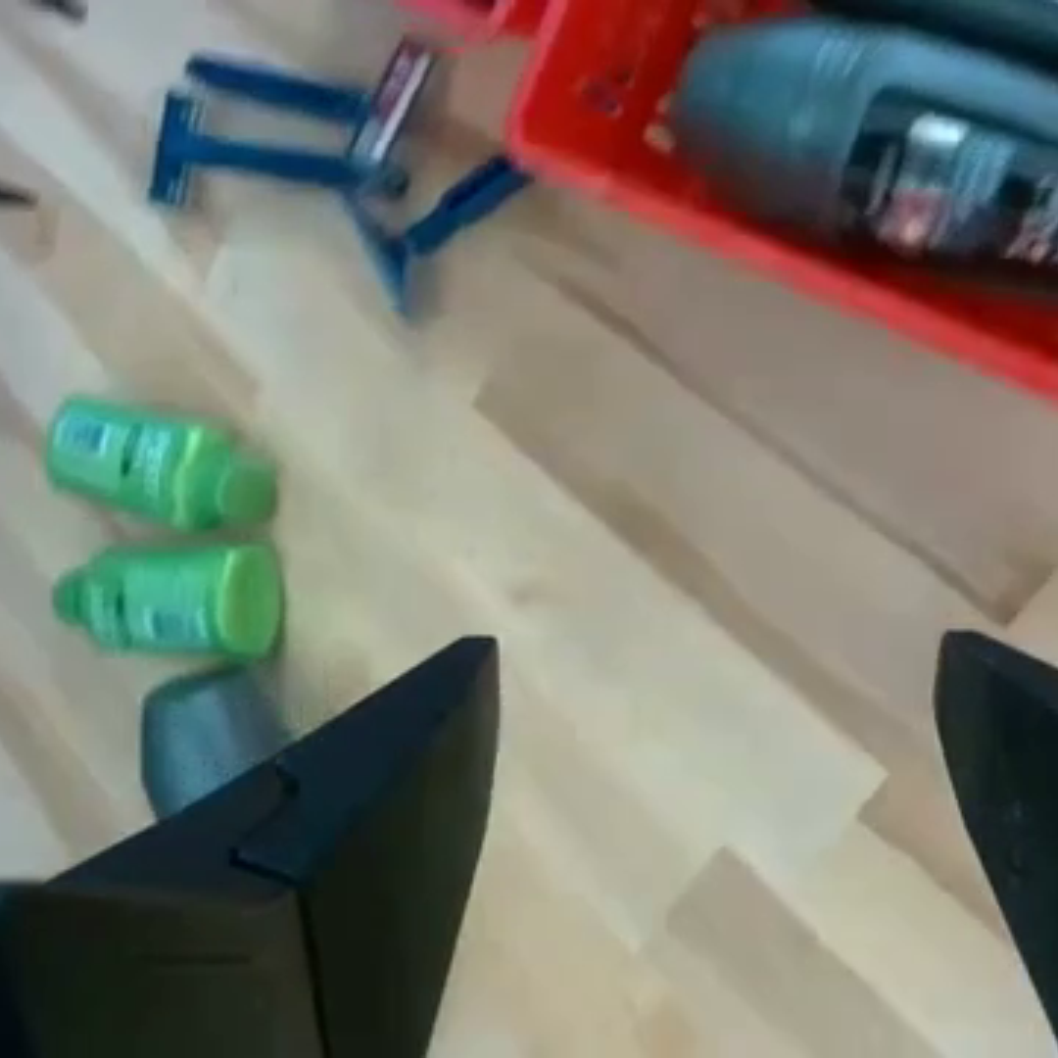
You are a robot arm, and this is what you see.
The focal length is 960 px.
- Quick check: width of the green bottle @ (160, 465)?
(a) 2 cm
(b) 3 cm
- b
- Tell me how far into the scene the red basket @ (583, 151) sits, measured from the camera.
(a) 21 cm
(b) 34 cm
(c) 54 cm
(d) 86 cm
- a
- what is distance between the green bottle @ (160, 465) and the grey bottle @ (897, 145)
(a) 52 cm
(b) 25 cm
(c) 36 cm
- b
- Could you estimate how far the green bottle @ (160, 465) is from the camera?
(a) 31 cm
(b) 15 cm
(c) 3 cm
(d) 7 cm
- a
